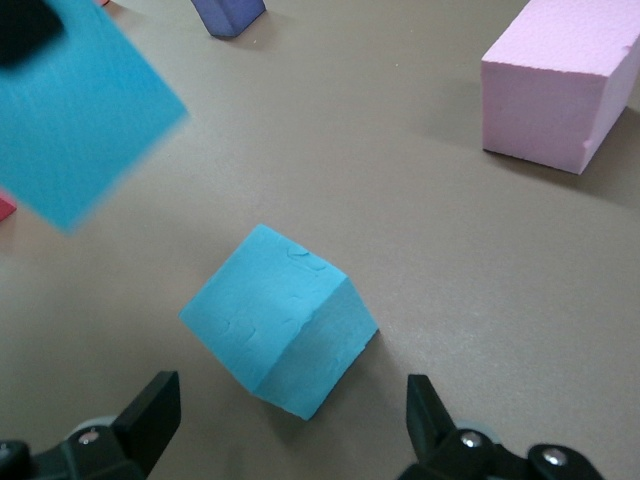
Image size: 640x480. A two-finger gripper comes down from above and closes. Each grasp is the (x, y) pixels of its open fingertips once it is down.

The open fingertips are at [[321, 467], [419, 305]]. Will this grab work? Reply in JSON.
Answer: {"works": false, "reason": "misses"}

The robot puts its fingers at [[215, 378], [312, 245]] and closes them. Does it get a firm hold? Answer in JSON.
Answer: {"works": true}

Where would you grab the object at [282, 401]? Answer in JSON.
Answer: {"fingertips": [[241, 406], [315, 248]]}

